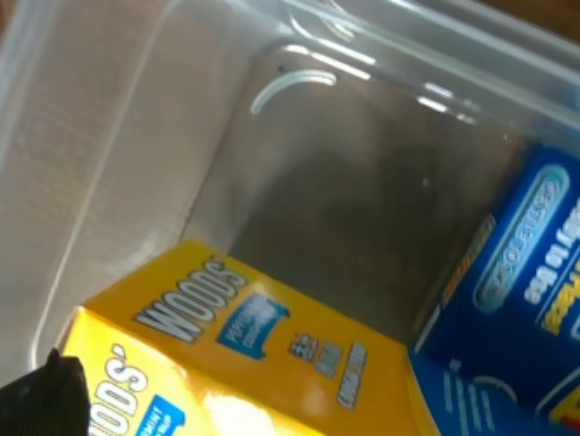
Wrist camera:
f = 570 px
At what distance from the camera does point (272,187) appear? 199 mm.
Which is nearest the camera out of point (328,54) and point (310,393)? Point (310,393).
Measure point (23,234) to point (310,393), straight line. 71 mm.
how far is it point (354,121) to point (328,54) 24 mm.
What's the depth of point (533,0) in this frame? 172 mm.
I want to know how far point (354,121) is from the camera. 189 mm.
Find the distance between point (23,234) and the camera. 126 mm.
